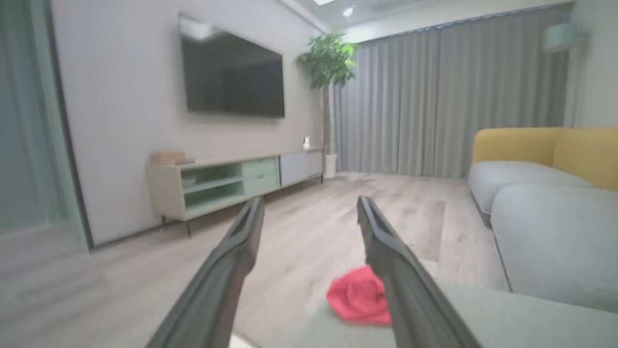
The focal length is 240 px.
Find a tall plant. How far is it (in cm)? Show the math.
Location: (331, 58)
Opposite edges: (326, 34), (326, 153)
Apparent size = 153 - 34 = 119 px
True size ≈ 156.4 cm
Depth = focal length * true size / apparent size = 240 * 156.4 / 119 = 315.4 cm
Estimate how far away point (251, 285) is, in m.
1.08
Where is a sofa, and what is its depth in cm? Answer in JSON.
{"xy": [545, 144], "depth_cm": 209.4}
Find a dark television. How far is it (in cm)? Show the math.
Location: (231, 77)
Opposite edges: (229, 114), (234, 34)
Apparent size = sqrt((234 - 229)^2 + (114 - 34)^2) = 80 px
True size ≈ 70.3 cm
Depth = focal length * true size / apparent size = 240 * 70.3 / 80 = 210.9 cm
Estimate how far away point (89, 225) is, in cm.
144.4
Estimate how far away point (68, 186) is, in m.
1.41
